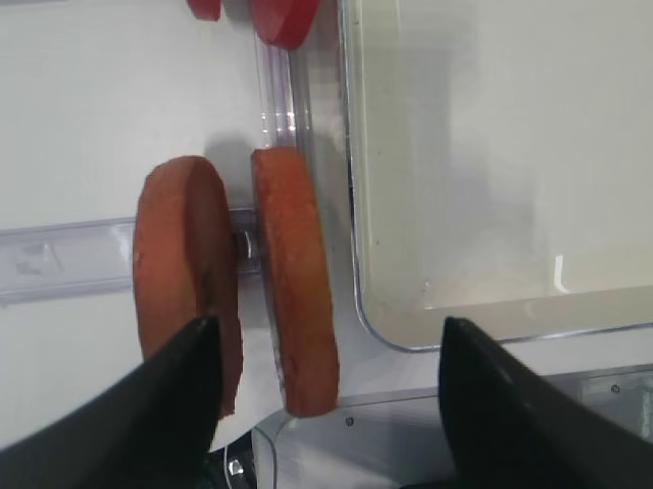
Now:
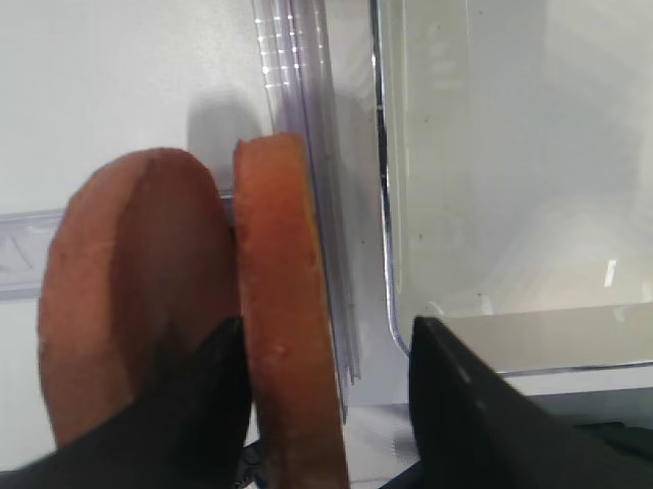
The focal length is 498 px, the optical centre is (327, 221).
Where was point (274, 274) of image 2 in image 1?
[289, 213]
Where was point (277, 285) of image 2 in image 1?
[291, 219]
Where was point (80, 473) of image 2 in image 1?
on the gripper
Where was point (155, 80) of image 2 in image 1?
[182, 122]
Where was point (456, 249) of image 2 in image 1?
[405, 253]
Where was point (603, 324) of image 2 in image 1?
[518, 312]
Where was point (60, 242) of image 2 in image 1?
[147, 198]
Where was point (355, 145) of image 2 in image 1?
[328, 171]
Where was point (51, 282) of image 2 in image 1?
[143, 219]
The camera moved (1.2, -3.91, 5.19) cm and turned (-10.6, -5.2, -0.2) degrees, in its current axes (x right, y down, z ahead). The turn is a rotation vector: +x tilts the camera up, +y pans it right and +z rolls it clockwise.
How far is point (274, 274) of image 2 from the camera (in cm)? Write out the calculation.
In image 1: (289, 213)
Lens distortion: small
With the camera's turn undone = (289, 213) rotated by (10.6, 5.2, 0.2) degrees = (334, 120)
Shift in y = 120 - 274 = -154 px
Pixels from centre = 120 - 221 = -101 px
Depth = (focal length * move down - pixels from centre * move ahead) / shift = (498 * (-3.91) - (-101) * 5.19) / (-154) = (-1947.18 - (-524.19)) / (-154) = -1422.99 / (-154) = 9.2 cm
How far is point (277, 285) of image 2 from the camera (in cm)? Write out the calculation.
In image 1: (291, 219)
Lens distortion: small
With the camera's turn undone = (291, 219) rotated by (10.6, 5.2, 0.2) degrees = (336, 126)
Shift in y = 126 - 285 = -159 px
Pixels from centre = 126 - 221 = -95 px
Depth = (focal length * move down - pixels from centre * move ahead) / shift = (498 * (-3.91) - (-95) * 5.19) / (-159) = (-1947.18 - (-493.05)) / (-159) = -1454.13 / (-159) = 9.1 cm
